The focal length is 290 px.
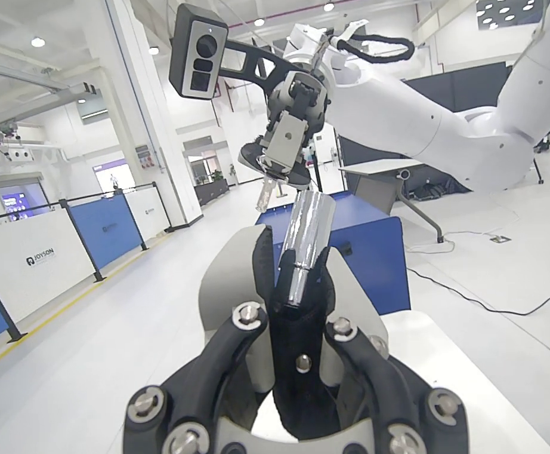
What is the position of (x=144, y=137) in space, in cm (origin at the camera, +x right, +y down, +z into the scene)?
(-240.6, -164.5, 556.3)

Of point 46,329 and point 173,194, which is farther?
point 173,194

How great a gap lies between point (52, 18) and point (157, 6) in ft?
5.968

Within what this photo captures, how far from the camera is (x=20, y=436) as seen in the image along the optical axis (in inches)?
54.46

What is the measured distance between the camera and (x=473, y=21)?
5869mm

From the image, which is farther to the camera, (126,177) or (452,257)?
(126,177)

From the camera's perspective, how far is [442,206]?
3374 millimetres

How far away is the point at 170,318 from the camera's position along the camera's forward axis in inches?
91.38

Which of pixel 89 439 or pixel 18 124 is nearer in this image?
pixel 89 439

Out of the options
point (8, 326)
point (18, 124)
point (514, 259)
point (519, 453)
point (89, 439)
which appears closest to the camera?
point (519, 453)

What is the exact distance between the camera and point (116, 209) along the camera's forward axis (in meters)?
4.991

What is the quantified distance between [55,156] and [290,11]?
5695mm

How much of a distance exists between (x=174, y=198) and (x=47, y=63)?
9.926ft

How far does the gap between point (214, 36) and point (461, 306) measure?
1.795 metres

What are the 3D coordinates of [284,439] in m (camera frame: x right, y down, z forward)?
(0.014, 0.331, 0.410)

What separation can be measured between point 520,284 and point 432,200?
7.788ft

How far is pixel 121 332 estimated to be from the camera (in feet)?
7.552

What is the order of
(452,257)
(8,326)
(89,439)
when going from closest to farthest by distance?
(89,439) → (452,257) → (8,326)

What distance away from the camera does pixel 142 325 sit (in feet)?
7.636

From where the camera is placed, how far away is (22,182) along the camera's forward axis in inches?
201.78

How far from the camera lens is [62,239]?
3.711 m

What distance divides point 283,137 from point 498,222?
3.077 meters

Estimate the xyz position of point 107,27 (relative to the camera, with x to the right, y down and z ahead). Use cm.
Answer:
(-258.3, -306.0, 465.8)
